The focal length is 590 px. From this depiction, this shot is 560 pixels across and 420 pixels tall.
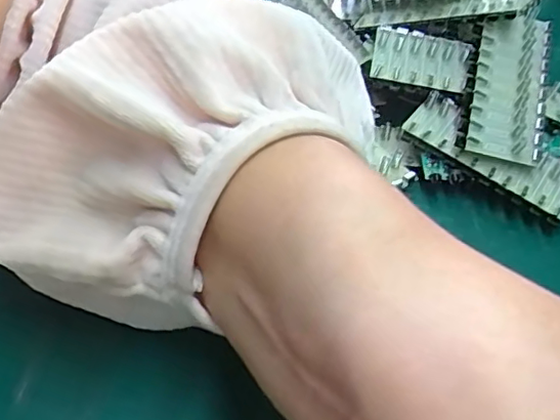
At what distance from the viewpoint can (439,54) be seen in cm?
28.6

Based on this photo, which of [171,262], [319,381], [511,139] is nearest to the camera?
[319,381]

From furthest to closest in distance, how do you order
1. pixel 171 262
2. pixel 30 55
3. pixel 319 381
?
pixel 30 55, pixel 171 262, pixel 319 381

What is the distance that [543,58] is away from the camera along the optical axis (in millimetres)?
278

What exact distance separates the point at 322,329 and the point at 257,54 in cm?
8.5

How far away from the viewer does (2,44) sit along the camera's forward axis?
208 millimetres

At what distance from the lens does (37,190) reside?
0.574ft

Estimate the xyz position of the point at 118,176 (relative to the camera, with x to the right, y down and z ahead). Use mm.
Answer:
(-45, -9, 163)

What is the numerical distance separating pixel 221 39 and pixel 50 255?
77mm

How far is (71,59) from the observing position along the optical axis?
0.166 meters

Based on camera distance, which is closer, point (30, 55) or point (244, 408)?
point (244, 408)

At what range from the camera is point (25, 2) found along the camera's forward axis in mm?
207

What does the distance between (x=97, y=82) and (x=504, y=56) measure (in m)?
0.195

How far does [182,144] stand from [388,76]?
15.7 cm

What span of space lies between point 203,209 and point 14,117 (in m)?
0.068

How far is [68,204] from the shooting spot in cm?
17.6

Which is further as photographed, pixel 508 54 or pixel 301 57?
pixel 508 54

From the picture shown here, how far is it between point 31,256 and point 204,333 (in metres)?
0.059

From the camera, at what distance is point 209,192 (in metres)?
0.143

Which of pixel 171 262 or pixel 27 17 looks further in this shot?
pixel 27 17

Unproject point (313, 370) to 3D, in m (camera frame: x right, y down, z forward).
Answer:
(0.006, 0.030, 0.111)

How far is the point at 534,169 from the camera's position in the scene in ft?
0.847

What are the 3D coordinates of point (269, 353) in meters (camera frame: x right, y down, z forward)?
(-0.002, 0.031, 0.128)
